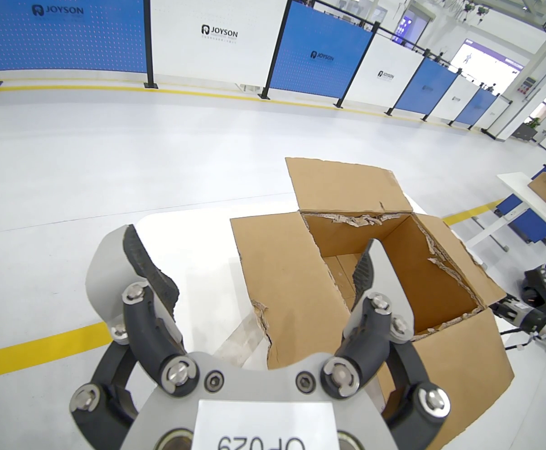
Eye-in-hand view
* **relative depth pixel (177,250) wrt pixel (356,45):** -2.5 m
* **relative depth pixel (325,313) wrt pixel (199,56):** -2.0 m
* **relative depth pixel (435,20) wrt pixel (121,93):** 1.4 m
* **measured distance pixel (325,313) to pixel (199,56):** 3.0 m
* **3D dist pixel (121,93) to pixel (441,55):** 5.1 m
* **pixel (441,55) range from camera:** 3.7 m
